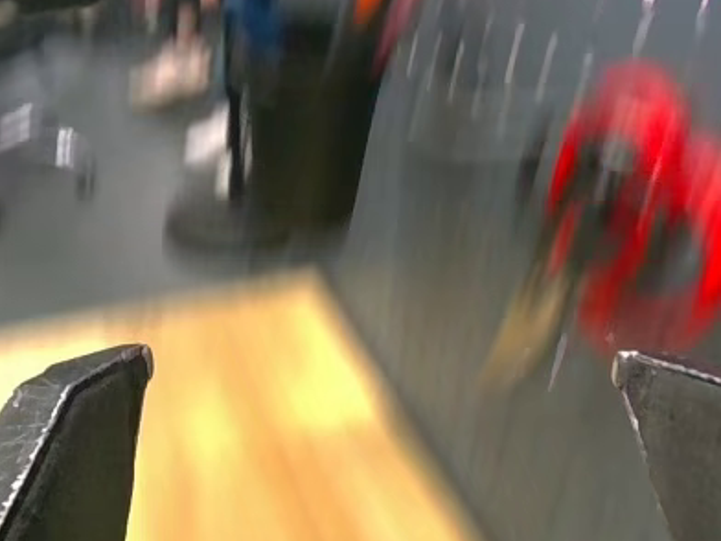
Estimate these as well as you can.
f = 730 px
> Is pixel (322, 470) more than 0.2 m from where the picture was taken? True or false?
true
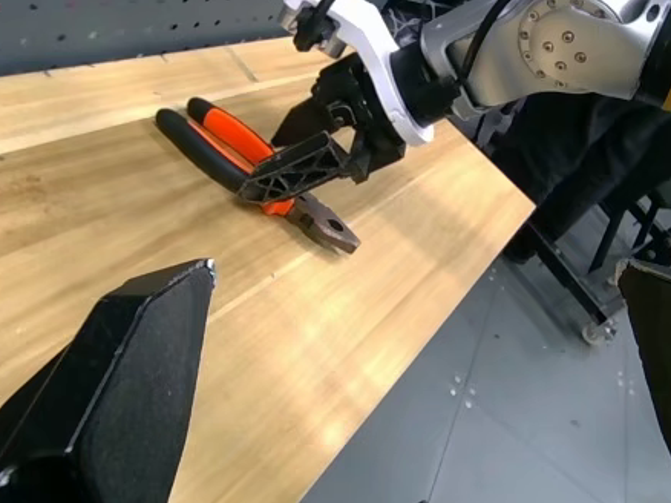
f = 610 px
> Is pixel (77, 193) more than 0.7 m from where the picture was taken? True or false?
false
